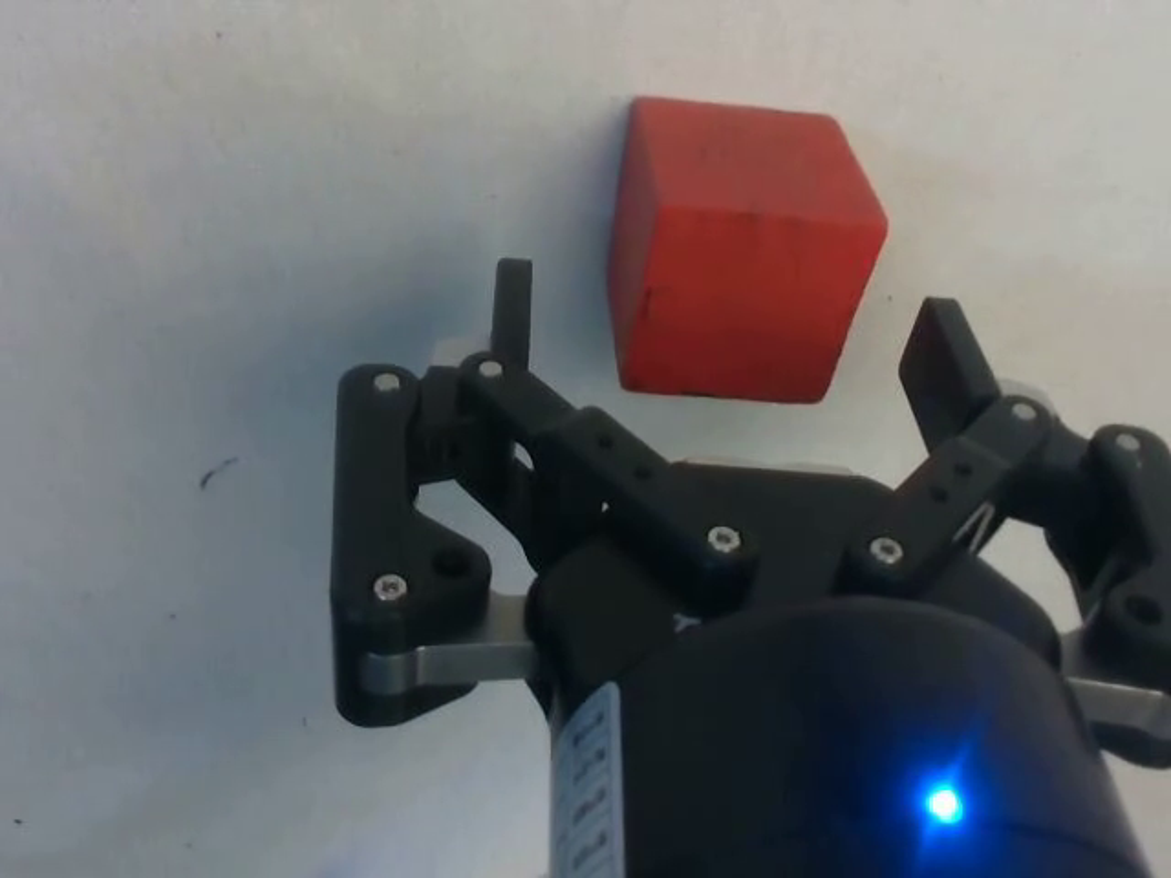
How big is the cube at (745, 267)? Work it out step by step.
Actual size ≈ 6.7 cm
Endpoints: (733, 397), (762, 108)
Size in pixels = sqrt((762 - 733)^2 + (397 - 108)^2) = 290 px
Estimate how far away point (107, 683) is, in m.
0.389
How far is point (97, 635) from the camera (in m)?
0.372
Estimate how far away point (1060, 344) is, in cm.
31.7
